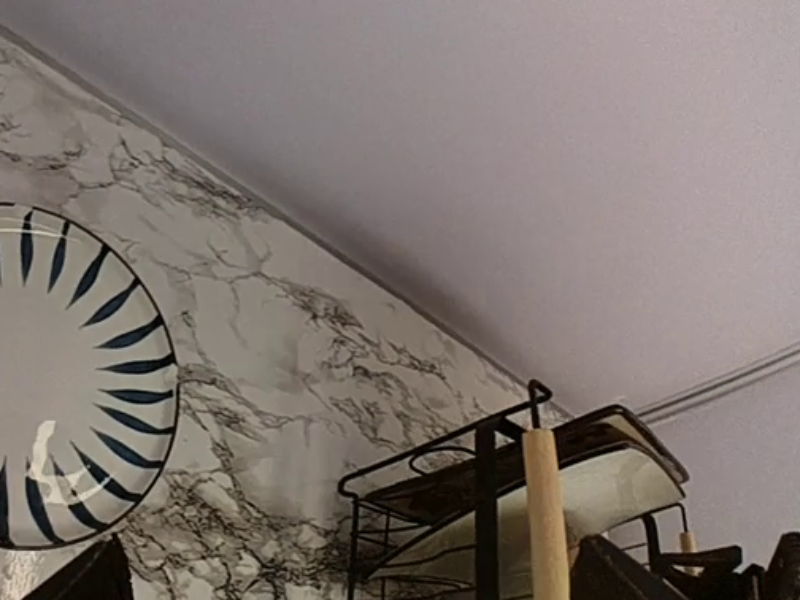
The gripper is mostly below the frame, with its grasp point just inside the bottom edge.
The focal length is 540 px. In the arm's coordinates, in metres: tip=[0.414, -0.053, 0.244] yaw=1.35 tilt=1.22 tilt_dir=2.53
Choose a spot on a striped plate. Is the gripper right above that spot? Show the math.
Striped plate: pixel (13, 373)
Spot straight below the gripper: (34, 580)
Offset right in the image ≈ -0.037 m
Offset up in the image ≈ 0.112 m
Image right, in the arm's axes = (cos(yaw), sin(yaw)) = (cos(1.35), sin(1.35)) = (0.219, 0.976)
Image up, in the arm's axes = (-sin(yaw), cos(yaw)) = (-0.976, 0.219)
Move = offset right × image right + offset up × image up = -0.037 × (0.219, 0.976) + 0.112 × (-0.976, 0.219) = (-0.117, -0.012) m
Target = tip + move = (0.414, -0.053) + (-0.117, -0.012) = (0.297, -0.065) m
Distance to move = √((-0.117)² + (-0.012)²) = 0.118 m
Lined up (within 0.02 m)? 0.118 ≥ 0.02, so no
